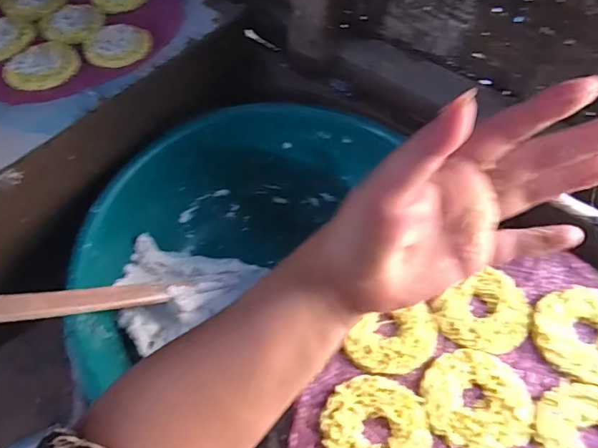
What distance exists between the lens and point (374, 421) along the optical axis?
1.256 ft

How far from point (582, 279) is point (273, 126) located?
1.234 feet

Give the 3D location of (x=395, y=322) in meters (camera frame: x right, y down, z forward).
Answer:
(0.085, 0.088, 0.428)

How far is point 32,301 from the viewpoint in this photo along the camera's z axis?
38.4cm

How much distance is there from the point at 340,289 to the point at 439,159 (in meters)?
0.084

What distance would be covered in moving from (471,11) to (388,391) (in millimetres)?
502

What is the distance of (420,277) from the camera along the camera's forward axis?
0.812 ft

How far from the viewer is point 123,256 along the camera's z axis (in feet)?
1.750

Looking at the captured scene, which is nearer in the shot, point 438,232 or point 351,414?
point 438,232

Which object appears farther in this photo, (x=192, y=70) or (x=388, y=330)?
(x=192, y=70)

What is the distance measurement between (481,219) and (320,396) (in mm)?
221

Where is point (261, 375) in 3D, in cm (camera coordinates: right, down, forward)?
(-2.2, 8.2, 25.1)

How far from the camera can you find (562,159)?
22.9 cm

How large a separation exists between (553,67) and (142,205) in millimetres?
548

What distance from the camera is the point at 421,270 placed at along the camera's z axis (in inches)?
9.72

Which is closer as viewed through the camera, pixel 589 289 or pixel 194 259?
pixel 589 289

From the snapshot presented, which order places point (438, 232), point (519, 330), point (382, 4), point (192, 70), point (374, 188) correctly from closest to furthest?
point (374, 188)
point (438, 232)
point (519, 330)
point (192, 70)
point (382, 4)

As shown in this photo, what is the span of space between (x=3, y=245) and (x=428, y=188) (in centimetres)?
47.5

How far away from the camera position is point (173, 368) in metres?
0.263

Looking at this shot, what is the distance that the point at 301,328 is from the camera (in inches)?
9.82

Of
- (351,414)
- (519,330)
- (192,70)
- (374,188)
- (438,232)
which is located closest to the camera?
(374,188)

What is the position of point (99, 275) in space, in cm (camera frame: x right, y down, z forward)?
(-22.7, 5.8, 49.2)

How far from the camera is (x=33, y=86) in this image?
1.509ft
